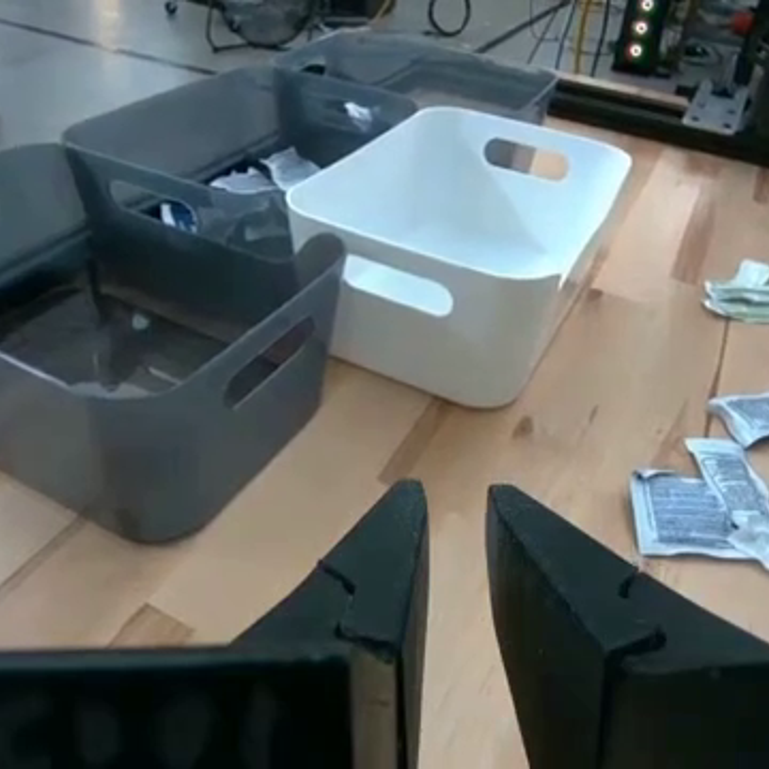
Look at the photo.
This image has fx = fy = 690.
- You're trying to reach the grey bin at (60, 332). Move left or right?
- Left.
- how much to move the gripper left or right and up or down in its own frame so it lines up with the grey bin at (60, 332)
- Left 0.198m, down 0.044m.
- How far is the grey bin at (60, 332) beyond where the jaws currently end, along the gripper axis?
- 0.272m.
